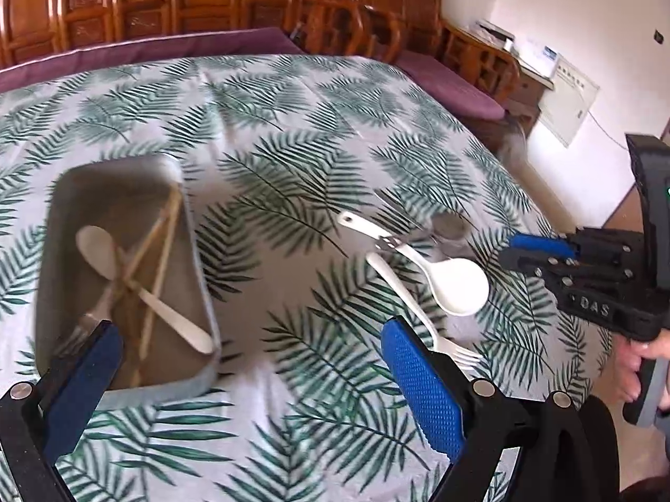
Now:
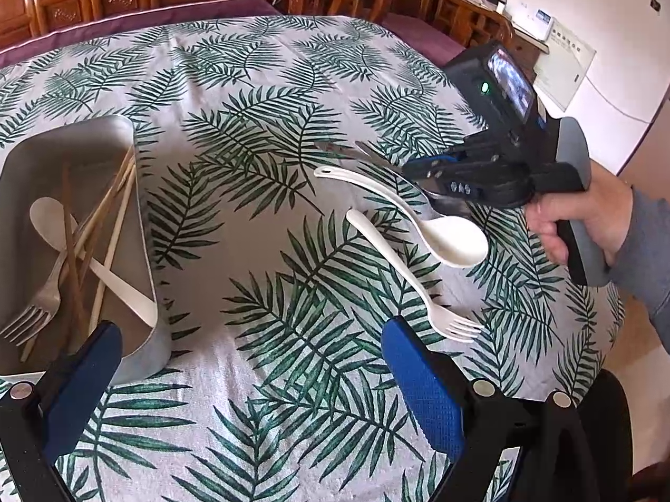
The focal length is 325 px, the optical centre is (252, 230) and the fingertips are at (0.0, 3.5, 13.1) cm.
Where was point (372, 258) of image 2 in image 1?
[388, 296]
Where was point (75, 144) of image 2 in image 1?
[120, 177]
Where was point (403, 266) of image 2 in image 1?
[414, 303]
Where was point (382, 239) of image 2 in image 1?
[397, 279]
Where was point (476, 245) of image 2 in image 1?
[478, 286]
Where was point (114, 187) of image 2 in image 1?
[160, 222]
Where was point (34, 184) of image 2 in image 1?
[78, 211]
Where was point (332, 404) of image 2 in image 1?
[354, 420]
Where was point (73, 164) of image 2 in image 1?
[116, 194]
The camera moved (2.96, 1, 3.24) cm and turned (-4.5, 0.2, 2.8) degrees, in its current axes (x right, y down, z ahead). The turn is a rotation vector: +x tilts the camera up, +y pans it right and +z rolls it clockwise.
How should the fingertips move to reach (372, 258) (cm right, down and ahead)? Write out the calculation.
Same point in image 1: (388, 296)
Lens distortion: too large to triangulate
Estimated depth ≈ 24.5 cm
Right of the camera ≈ 9.5 cm
Down from the camera ≈ 2.2 cm
Offset = (right, down, depth) − fingertips = (9.5, 2.2, 24.5) − (0.0, 3.5, 13.1) = (9.5, -1.3, 11.4) cm
Is that point where the fingertips would close? no
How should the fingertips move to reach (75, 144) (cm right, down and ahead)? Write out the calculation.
Same point in image 1: (120, 177)
Lens distortion: too large to triangulate
Estimated depth ≈ 25.5 cm
Right of the camera ≈ -16.0 cm
Down from the camera ≈ -7.8 cm
Offset = (right, down, depth) − fingertips = (-16.0, -7.8, 25.5) − (0.0, 3.5, 13.1) = (-16.0, -11.3, 12.4) cm
Is that point where the fingertips would close? no
